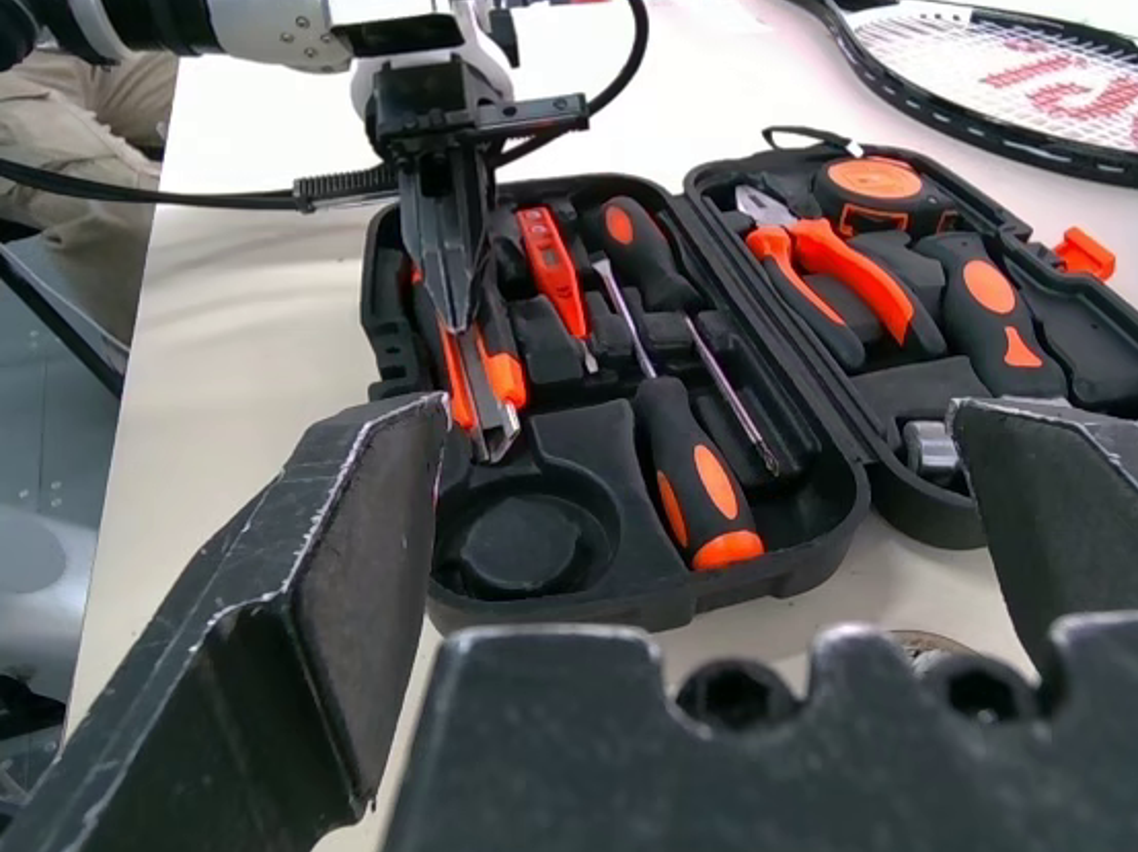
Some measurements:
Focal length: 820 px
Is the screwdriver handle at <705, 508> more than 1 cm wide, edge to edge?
Yes

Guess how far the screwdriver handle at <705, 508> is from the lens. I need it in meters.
0.242 m

